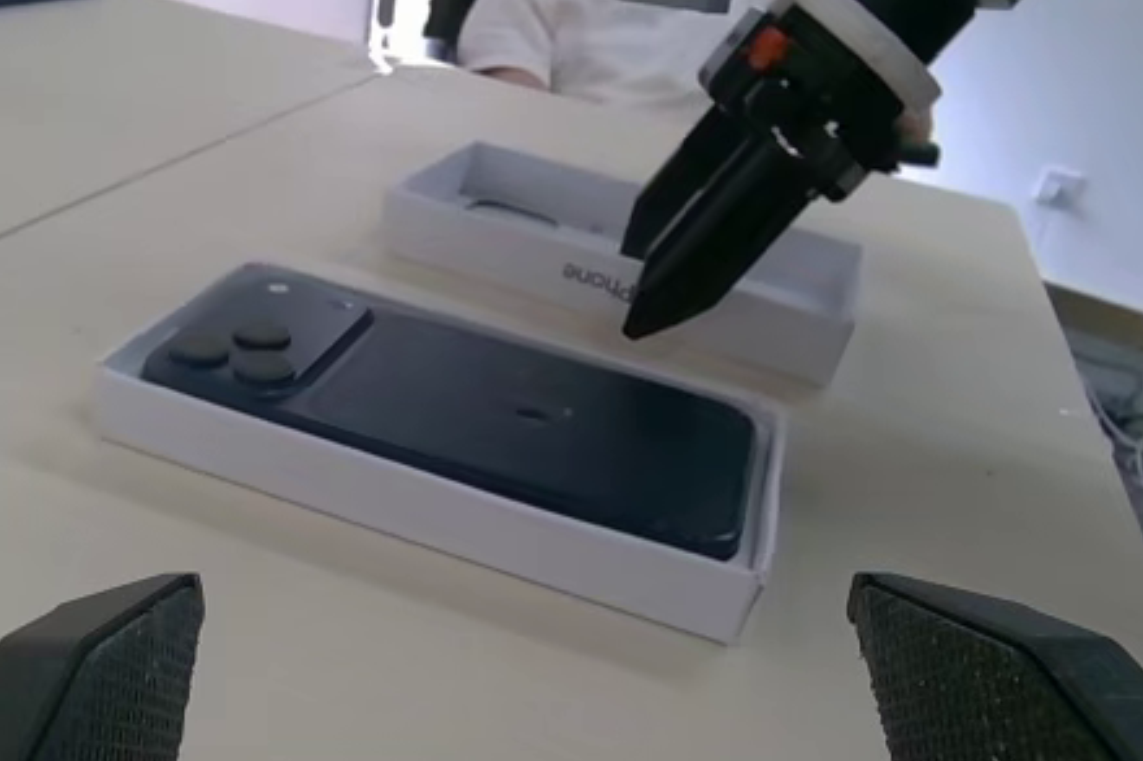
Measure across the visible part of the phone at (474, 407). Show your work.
Physical size ≈ 16.3 cm
Endpoints: (178, 317), (752, 492)
Size in the image = √((752 - 178)² + (492 - 317)²) = 600 px
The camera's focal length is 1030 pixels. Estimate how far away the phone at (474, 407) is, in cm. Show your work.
Distance = focal length · physical size / size in the image = 1030 · 16.3 / 600 = 28.0 cm
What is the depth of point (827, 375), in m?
0.368
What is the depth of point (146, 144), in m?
0.472
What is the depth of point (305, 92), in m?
0.593
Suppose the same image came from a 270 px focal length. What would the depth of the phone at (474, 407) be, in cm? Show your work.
Distance = focal length · physical size / size in the image = 270 · 16.3 / 600 = 7.3 cm
